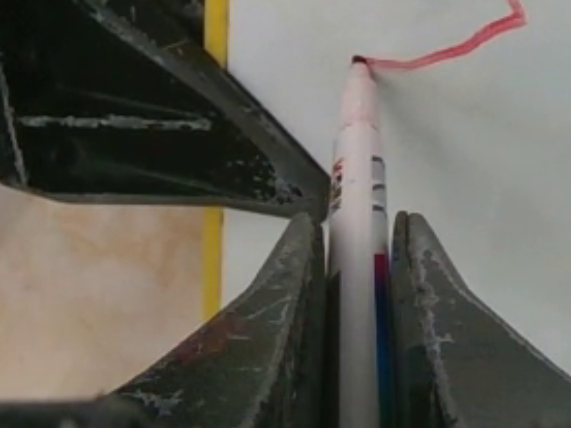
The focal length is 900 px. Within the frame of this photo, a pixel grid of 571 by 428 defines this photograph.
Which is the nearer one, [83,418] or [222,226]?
[83,418]

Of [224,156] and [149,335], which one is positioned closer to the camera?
[224,156]

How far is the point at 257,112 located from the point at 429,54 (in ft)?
0.156

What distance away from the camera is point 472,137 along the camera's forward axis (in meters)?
0.196

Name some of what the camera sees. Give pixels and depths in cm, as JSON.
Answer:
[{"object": "marker", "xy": [356, 151], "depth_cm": 16.5}]

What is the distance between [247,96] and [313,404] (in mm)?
127

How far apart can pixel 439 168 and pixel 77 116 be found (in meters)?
0.091

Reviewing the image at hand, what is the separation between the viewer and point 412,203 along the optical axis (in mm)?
216

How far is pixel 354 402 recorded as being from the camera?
11.0 centimetres

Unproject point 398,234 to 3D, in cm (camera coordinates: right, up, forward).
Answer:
(1.7, -0.3, 13.5)

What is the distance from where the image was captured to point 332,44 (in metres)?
0.201

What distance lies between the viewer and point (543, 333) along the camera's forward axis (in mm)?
219

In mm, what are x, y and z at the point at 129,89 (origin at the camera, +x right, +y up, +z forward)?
(-37, 30, 218)

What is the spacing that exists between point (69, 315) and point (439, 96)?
222mm

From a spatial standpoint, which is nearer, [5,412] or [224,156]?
[5,412]

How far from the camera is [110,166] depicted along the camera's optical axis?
9.27 inches

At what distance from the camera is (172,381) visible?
0.280 feet

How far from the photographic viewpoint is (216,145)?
0.221 meters
